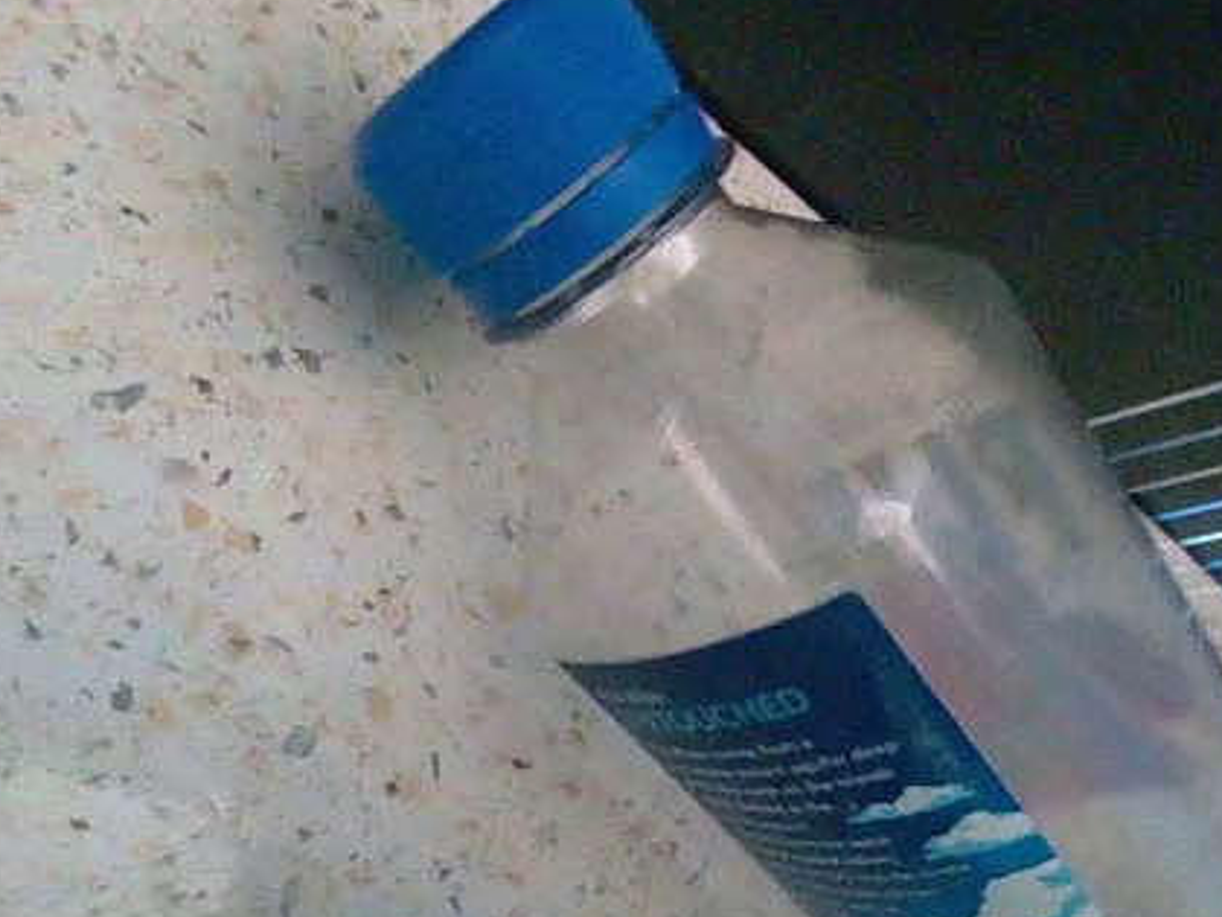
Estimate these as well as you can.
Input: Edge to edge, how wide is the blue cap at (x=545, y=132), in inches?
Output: Roughly 1.0 inches.
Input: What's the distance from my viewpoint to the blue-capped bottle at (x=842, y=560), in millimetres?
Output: Roughly 98 millimetres.
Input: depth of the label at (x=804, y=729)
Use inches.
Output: Roughly 4.1 inches.
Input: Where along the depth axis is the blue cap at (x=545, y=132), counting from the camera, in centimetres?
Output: Roughly 9.0 centimetres.
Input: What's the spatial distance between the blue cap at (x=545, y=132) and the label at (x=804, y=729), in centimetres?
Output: Roughly 5.6 centimetres.
